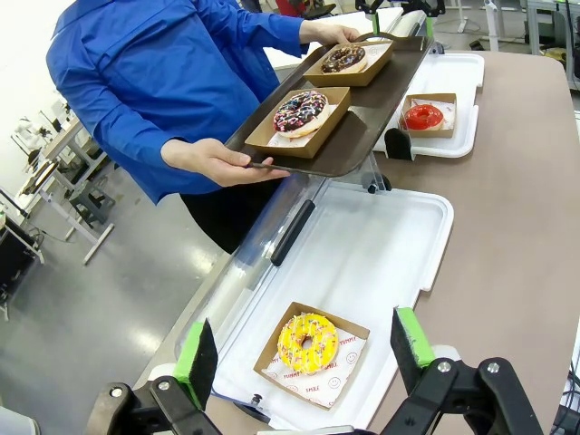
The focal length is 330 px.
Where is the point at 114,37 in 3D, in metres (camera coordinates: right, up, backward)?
(-0.353, 0.373, -0.522)

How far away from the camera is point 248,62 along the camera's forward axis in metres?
0.765

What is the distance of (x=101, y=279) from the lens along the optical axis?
245.8 cm

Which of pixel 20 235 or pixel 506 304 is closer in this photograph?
pixel 506 304

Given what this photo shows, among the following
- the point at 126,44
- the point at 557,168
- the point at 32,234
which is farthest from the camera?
the point at 32,234

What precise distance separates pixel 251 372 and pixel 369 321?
8.19 inches

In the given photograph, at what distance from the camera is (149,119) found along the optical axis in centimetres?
62.6

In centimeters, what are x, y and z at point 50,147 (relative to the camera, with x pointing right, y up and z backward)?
(-291.0, 91.3, -317.1)

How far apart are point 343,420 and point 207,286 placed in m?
1.659

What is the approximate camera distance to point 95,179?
13.084ft

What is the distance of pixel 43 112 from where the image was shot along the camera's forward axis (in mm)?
3714

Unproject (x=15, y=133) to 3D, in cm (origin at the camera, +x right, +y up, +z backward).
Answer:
(-375.3, 121.5, -324.9)

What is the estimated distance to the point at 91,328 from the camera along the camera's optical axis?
2.129m

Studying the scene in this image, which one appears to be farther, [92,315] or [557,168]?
[92,315]

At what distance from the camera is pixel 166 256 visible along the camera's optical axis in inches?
90.15

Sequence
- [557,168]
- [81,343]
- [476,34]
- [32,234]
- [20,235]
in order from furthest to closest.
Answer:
[32,234] → [20,235] → [476,34] → [81,343] → [557,168]

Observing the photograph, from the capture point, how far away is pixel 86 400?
1.706 meters

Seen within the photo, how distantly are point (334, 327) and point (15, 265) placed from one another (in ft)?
14.782

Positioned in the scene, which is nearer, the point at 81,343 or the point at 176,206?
the point at 81,343

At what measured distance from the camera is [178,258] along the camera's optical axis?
222.9 cm

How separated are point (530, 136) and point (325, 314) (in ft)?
1.856

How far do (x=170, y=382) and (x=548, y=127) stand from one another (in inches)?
31.62

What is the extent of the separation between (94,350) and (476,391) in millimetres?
2557
